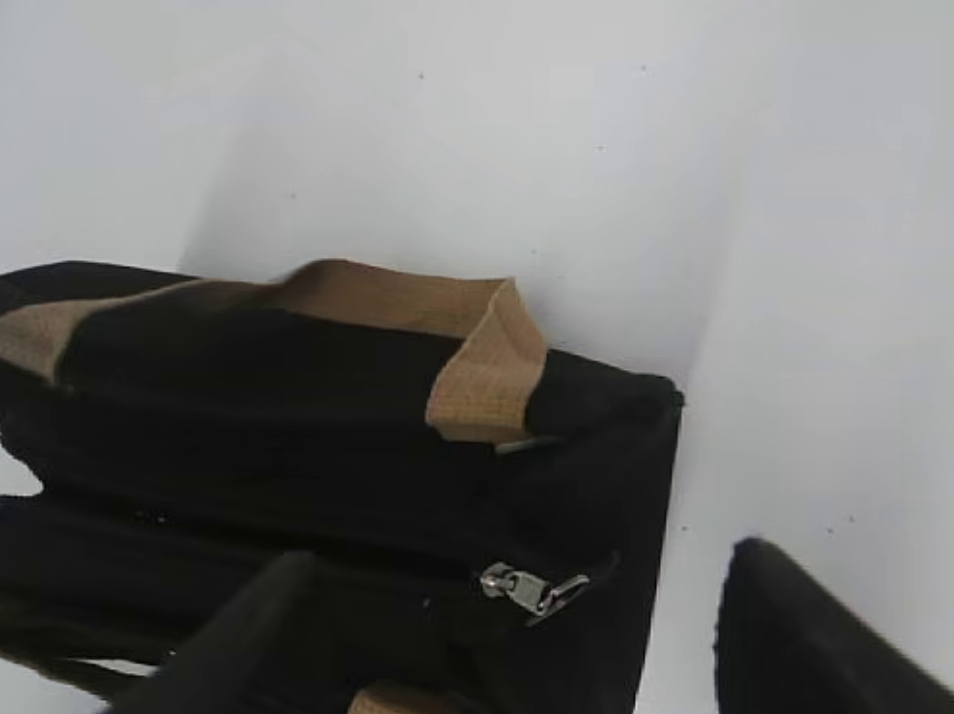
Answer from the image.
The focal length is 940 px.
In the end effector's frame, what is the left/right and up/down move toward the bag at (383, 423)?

3.5 centimetres to the left, 2.7 centimetres down.

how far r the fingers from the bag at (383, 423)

13.2 centimetres.

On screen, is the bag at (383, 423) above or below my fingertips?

Above.

